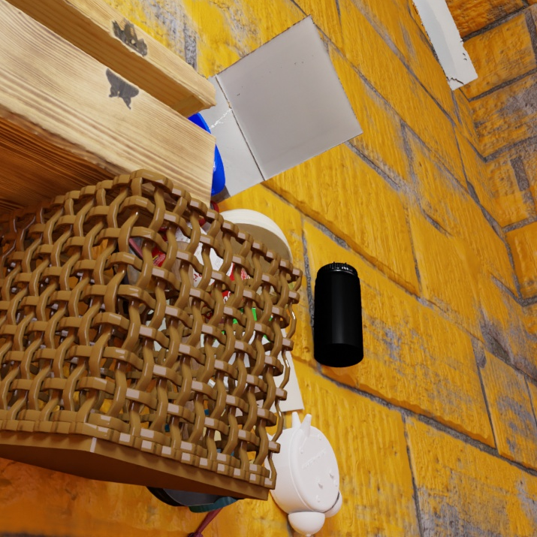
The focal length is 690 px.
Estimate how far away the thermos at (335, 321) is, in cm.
126.3
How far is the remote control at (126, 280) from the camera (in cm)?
83.8
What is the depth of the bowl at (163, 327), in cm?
87.2
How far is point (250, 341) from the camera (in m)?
0.894
